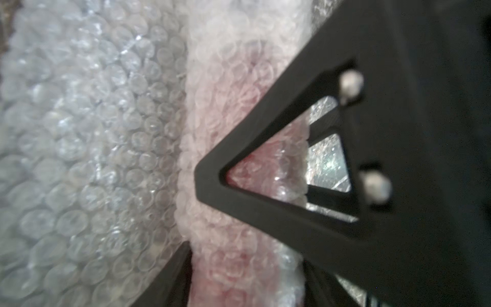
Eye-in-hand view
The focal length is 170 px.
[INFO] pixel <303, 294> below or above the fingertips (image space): below
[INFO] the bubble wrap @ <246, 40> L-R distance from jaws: right: 0.1cm
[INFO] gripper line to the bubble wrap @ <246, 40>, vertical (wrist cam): up: 9.5cm
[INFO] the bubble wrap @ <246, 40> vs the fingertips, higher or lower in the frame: higher
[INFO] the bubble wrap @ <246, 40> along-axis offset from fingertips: 2.0cm
